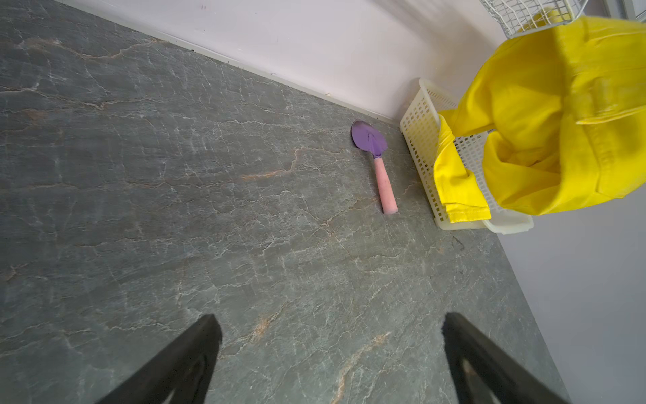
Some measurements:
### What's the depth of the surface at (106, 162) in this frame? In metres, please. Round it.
I'd say 0.22 m.

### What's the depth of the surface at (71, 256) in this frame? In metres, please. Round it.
I'd say 0.19 m.

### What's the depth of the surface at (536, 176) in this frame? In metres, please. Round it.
I'd say 0.35 m.

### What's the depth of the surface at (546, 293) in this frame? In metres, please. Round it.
I'd say 0.57 m.

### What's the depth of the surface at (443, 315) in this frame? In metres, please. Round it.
I'd say 0.39 m.

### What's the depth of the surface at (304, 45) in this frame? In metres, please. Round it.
I'd say 0.40 m.

